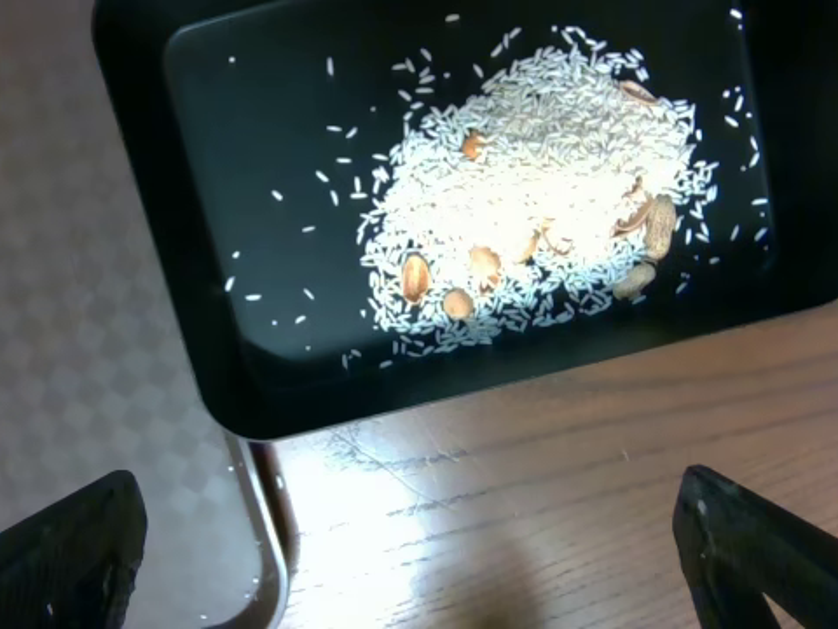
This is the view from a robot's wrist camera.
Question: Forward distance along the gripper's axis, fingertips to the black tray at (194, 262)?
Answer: Roughly 156 millimetres

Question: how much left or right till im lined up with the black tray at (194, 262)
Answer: 88 millimetres to the left

